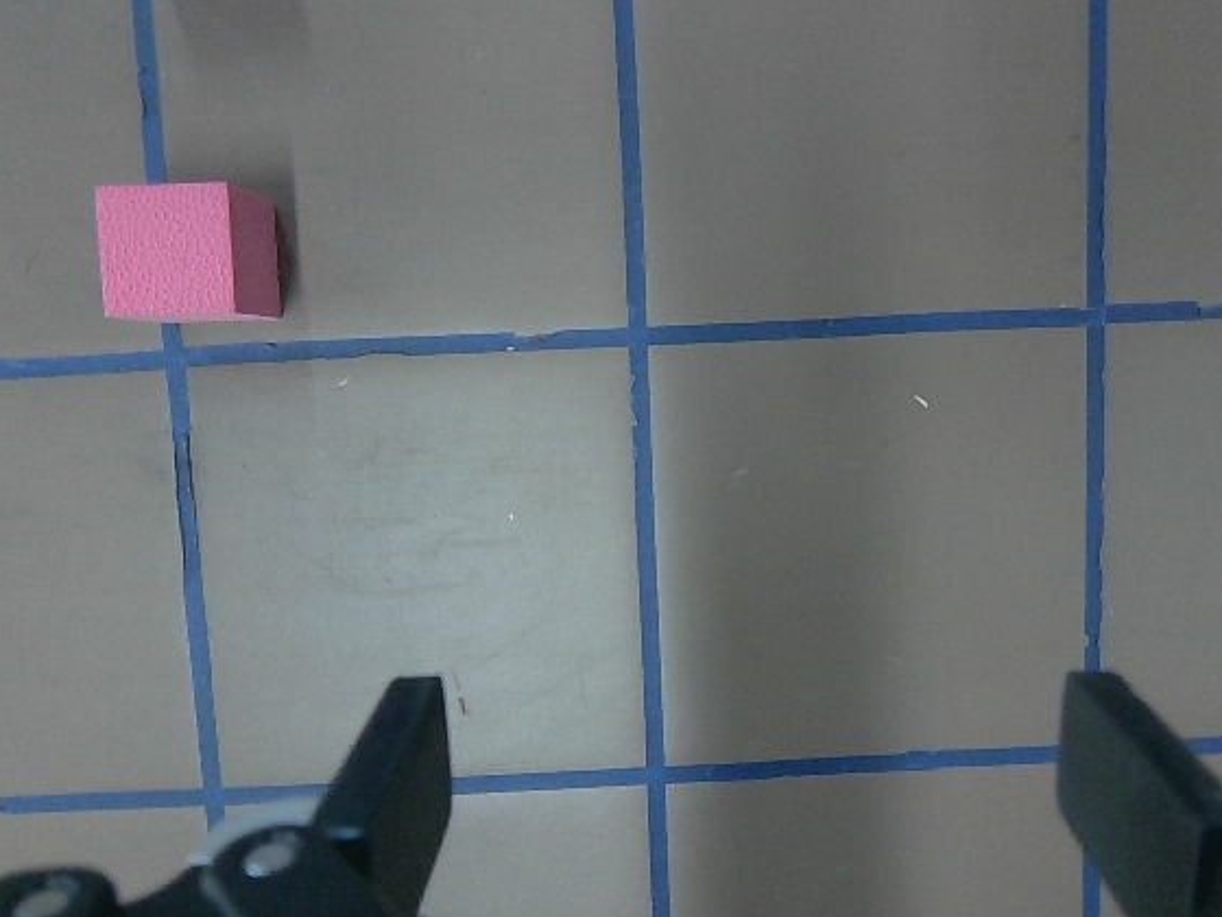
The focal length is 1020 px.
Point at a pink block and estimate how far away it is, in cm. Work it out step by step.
Location: (188, 249)
Opposite edges: (186, 183), (191, 321)
Span in pixels = √((191 - 186)² + (321 - 183)²) = 138 px
True span ≈ 6.2 cm
Depth = focal length · true span / span in pixels = 1020 · 6.2 / 138 = 45.8 cm
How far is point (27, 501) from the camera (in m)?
0.532
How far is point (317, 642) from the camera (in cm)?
54.4
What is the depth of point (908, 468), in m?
0.541
